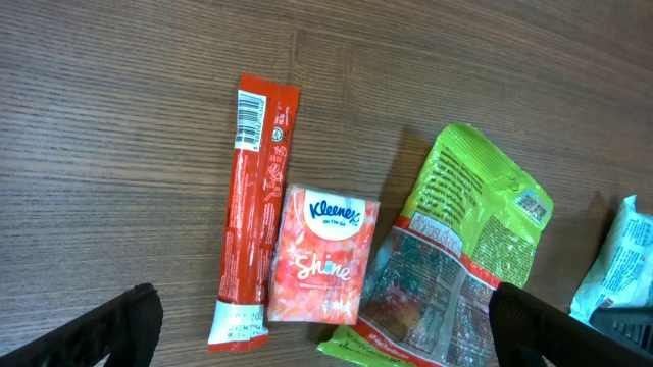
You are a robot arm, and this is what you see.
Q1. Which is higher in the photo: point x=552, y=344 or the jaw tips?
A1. the jaw tips

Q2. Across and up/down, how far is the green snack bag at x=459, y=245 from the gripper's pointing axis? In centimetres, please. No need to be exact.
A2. right by 9 centimetres / down by 6 centimetres

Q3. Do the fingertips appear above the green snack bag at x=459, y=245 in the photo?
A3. no

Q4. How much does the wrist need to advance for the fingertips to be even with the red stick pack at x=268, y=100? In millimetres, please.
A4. around 119 millimetres

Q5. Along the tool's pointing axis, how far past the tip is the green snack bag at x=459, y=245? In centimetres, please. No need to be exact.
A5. around 11 centimetres

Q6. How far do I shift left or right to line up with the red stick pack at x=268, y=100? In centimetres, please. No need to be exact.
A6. left by 3 centimetres

